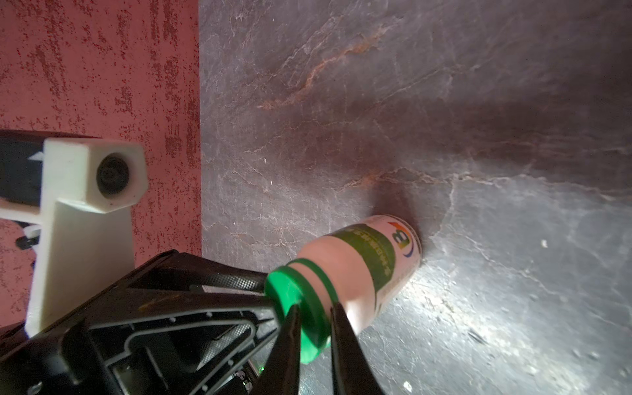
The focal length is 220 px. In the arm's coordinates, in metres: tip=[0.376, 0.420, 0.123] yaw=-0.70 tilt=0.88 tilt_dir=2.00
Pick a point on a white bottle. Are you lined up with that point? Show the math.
White bottle: at (354, 268)
Spot straight below the gripper: (309, 319)
Offset right in the image ≈ 0.002 m
Offset up in the image ≈ 0.012 m
Image right, in the arm's axes = (cos(yaw), sin(yaw)) = (cos(-0.70), sin(-0.70)) = (0.765, -0.644)
Image up, in the arm's axes = (-sin(yaw), cos(yaw)) = (0.644, 0.765)
Move = offset right × image right + offset up × image up = 0.002 × (0.765, -0.644) + 0.012 × (0.644, 0.765) = (0.009, 0.008) m
Goal = tip + move = (0.376, 0.420) + (0.009, 0.008) = (0.385, 0.428) m
Length of the move = √(0.009² + 0.008²) = 0.012 m
Lined up (within 0.02 m)? 0.012 < 0.02, so yes
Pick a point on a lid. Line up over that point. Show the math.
Lid: at (288, 290)
Spot straight below the gripper: (309, 319)
Offset right in the image ≈ -0.011 m
Offset up in the image ≈ 0.007 m
Image right, in the arm's axes = (cos(yaw), sin(yaw)) = (cos(-0.70), sin(-0.70)) = (0.765, -0.644)
Image up, in the arm's axes = (-sin(yaw), cos(yaw)) = (0.644, 0.765)
Move = offset right × image right + offset up × image up = -0.011 × (0.765, -0.644) + 0.007 × (0.644, 0.765) = (-0.004, 0.012) m
Goal = tip + move = (0.376, 0.420) + (-0.004, 0.012) = (0.372, 0.432) m
Length of the move = √((-0.004)² + 0.012²) = 0.013 m
Lined up to begin with (within 0.02 m)? 0.013 < 0.02, so yes
